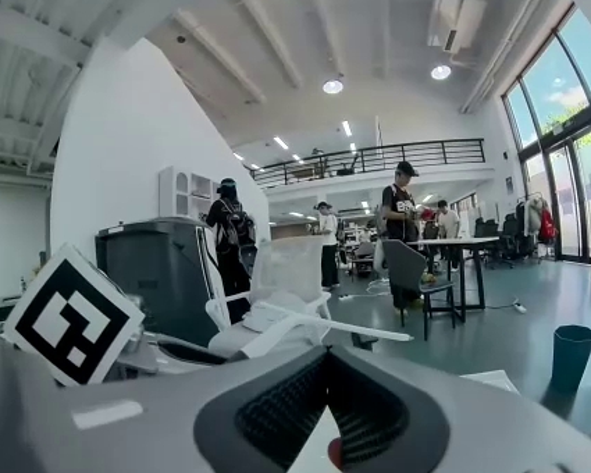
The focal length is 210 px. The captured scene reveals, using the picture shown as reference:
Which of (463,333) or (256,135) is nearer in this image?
(463,333)

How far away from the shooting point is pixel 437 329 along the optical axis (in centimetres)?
143.1

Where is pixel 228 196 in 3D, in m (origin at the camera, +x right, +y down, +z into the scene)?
(-0.715, -0.421, 2.222)

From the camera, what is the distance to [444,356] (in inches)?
41.33

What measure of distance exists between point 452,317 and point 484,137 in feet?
18.976

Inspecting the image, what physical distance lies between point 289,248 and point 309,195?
5283 millimetres

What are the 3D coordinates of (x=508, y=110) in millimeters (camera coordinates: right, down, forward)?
(4910, -3139, 3049)

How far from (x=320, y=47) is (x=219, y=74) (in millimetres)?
3034

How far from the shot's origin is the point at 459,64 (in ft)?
10.884

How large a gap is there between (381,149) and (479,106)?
10.362 feet

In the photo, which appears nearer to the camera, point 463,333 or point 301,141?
point 463,333

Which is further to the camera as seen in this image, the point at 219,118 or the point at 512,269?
the point at 219,118

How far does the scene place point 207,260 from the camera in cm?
135.2

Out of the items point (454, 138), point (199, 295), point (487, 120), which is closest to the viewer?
point (199, 295)

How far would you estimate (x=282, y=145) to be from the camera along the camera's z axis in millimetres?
6753

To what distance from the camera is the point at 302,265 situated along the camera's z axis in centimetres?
113.0

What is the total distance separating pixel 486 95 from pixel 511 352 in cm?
633.2

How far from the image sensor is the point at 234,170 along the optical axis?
12.888ft

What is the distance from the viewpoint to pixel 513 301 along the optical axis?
1.466 meters

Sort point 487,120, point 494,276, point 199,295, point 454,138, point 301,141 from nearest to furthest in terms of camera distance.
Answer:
point 199,295
point 494,276
point 487,120
point 454,138
point 301,141

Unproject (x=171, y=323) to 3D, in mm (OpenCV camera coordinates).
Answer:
(-670, 451, 1016)

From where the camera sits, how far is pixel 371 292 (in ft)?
9.754

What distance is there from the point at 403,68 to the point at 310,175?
14.095ft
